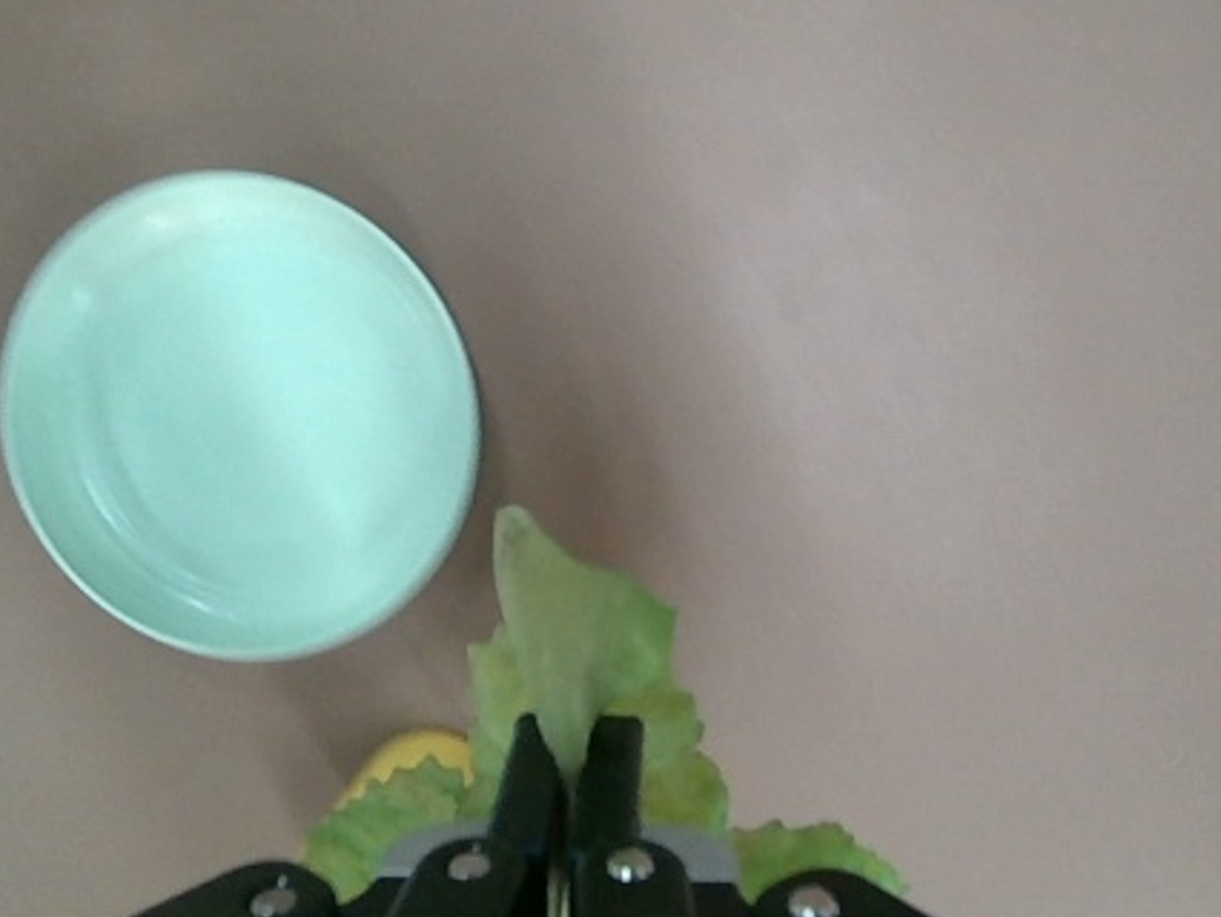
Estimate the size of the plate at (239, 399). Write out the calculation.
Actual size ≈ 19.9 cm
Edges: (239, 173), (239, 657)
Size in the image = 657 - 173 = 484 px
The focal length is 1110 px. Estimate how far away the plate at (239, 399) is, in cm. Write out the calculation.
Distance from the camera = focal length · actual size / size in the image = 1110 · 19.9 / 484 = 45.6 cm
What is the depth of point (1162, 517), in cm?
45.8
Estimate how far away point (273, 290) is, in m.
0.46
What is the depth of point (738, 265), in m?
0.46
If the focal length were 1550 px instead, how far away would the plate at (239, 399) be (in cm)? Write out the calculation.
Distance from the camera = focal length · actual size / size in the image = 1550 · 19.9 / 484 = 63.7 cm
